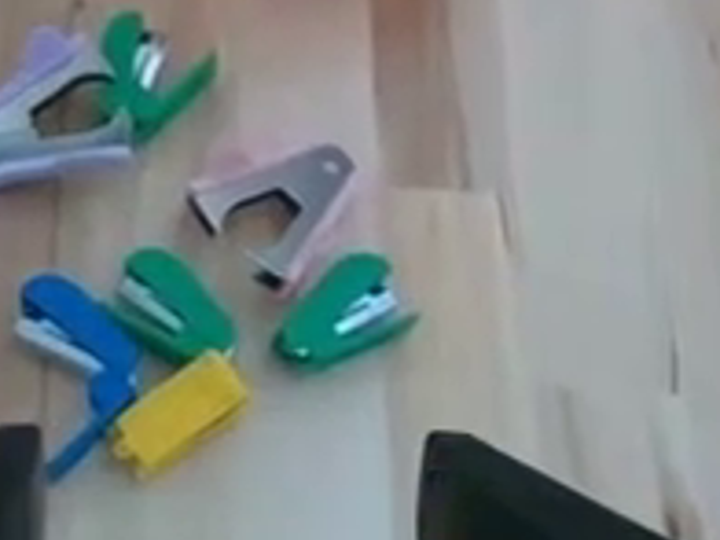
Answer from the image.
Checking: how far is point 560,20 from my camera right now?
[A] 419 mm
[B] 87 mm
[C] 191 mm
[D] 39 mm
A
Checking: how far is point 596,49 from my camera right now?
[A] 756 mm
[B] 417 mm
B
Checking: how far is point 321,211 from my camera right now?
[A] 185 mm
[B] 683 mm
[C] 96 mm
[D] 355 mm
D
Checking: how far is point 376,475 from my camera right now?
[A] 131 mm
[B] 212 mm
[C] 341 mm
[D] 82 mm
C
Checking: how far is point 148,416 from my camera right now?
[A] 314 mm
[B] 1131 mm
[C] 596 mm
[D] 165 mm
A
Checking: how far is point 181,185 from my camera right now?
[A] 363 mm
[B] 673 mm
A
